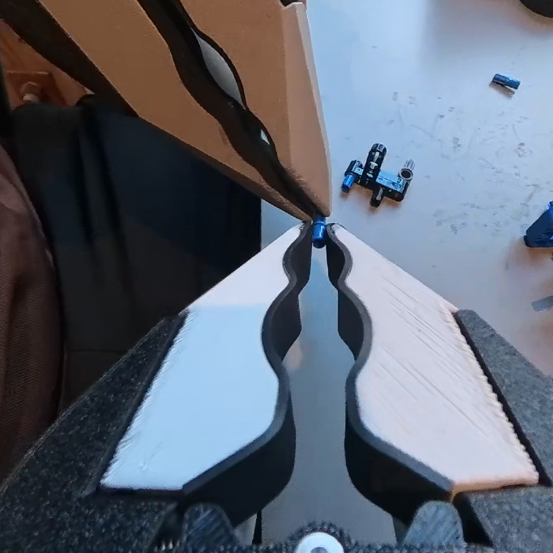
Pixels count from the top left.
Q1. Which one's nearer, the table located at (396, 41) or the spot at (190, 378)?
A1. The spot at (190, 378)

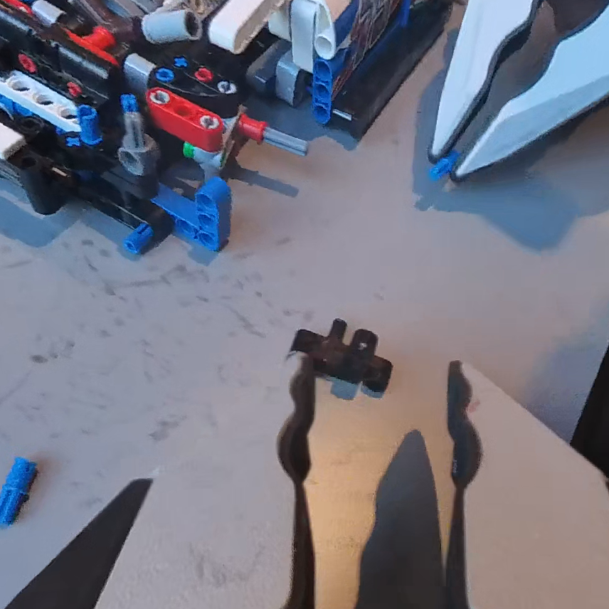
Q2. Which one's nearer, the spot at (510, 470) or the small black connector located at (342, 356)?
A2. The spot at (510, 470)

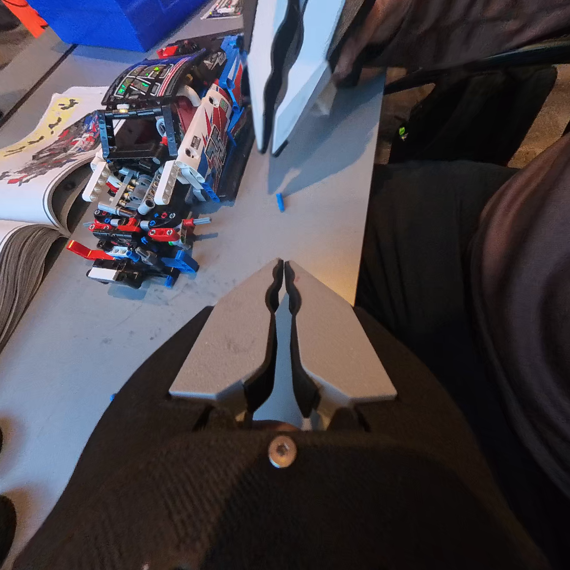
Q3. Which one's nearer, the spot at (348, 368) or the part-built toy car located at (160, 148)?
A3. The spot at (348, 368)

